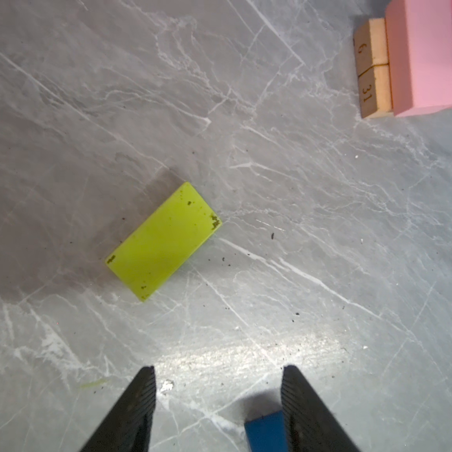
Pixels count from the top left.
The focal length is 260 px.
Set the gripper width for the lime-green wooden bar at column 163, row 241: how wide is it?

About 0.030 m

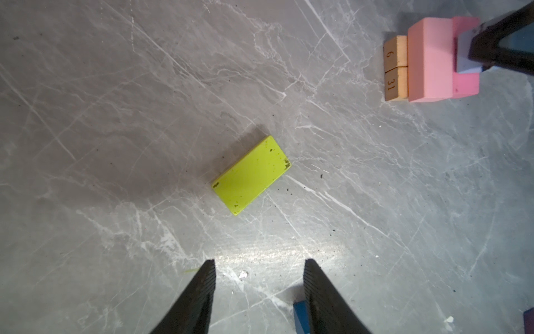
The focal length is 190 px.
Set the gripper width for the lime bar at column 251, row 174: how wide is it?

About 0.030 m

